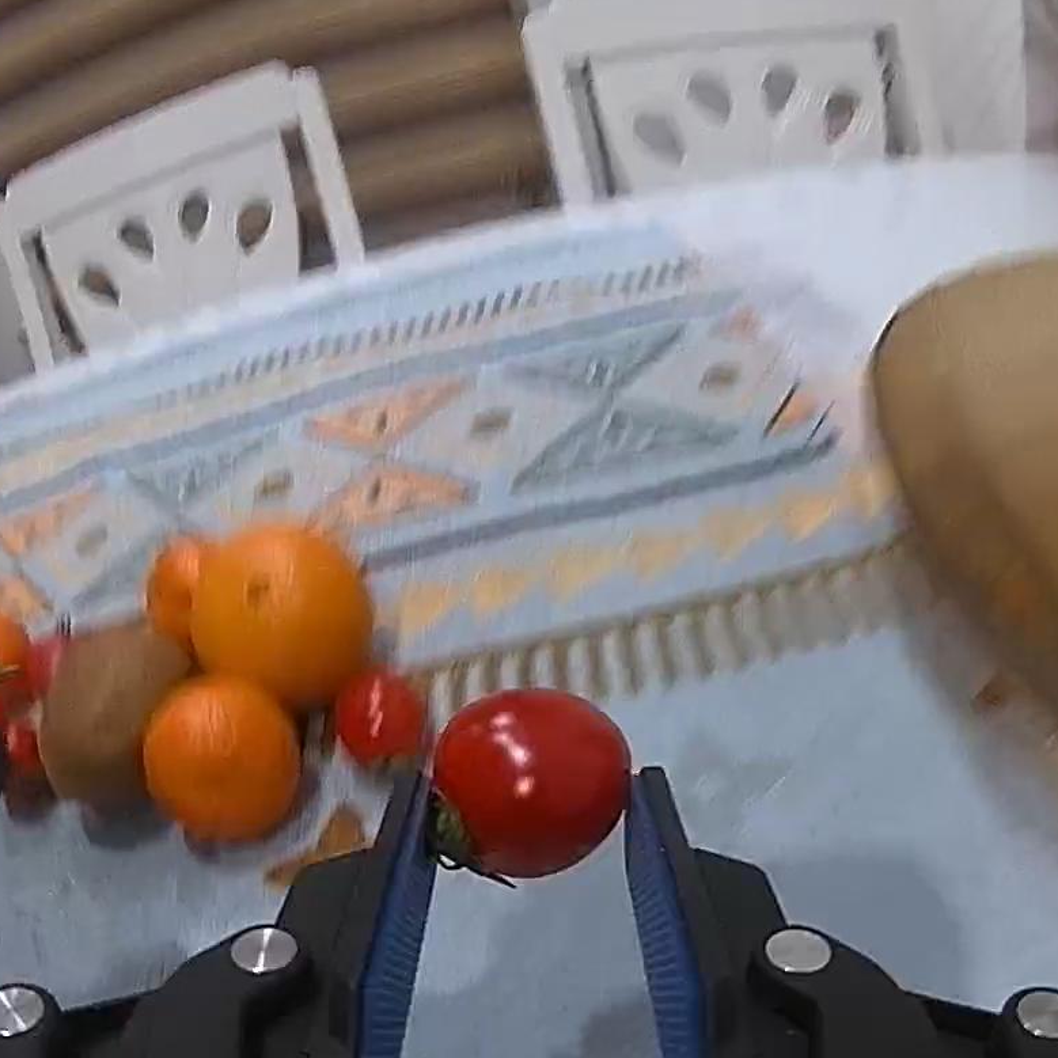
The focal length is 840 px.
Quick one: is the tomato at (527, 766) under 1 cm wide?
no
